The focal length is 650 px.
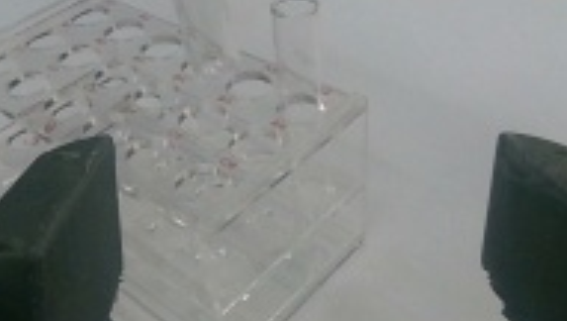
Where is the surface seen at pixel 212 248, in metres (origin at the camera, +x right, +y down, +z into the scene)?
(-0.022, 0.027, 0.200)

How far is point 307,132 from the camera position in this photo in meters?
0.213

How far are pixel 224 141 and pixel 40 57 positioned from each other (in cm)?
10.1

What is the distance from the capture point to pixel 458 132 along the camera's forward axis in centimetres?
31.8

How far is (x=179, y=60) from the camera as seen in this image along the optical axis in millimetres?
253

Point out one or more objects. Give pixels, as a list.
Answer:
- clear rack (176, 164)

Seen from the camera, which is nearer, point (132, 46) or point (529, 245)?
point (529, 245)

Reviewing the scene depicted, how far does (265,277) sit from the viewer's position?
0.223m

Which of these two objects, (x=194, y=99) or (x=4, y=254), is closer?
(x=4, y=254)

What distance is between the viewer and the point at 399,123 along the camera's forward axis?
32.5cm

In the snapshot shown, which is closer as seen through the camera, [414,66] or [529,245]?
[529,245]

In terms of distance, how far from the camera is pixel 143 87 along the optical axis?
0.243 m

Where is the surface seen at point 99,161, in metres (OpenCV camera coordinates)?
(-0.027, 0.000, 0.093)

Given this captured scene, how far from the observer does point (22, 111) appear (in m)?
0.238

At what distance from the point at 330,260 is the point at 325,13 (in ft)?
0.682

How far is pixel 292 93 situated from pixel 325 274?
7.3cm

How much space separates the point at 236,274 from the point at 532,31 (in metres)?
0.260

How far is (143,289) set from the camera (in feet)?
0.830
